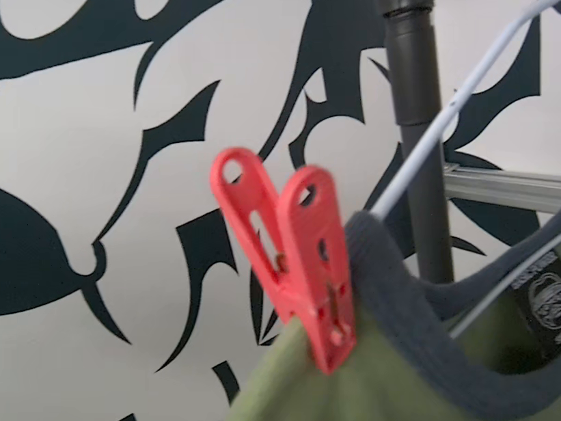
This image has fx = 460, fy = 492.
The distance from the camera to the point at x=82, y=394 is 47 centimeters.
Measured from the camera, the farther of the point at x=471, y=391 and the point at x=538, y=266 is the point at x=538, y=266.
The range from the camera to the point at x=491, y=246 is 61 centimeters.
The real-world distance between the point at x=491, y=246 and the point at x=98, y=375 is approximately 51 centimeters.
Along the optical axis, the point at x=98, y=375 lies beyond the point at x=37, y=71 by 7 centimeters.
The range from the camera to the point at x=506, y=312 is 21 centimeters.
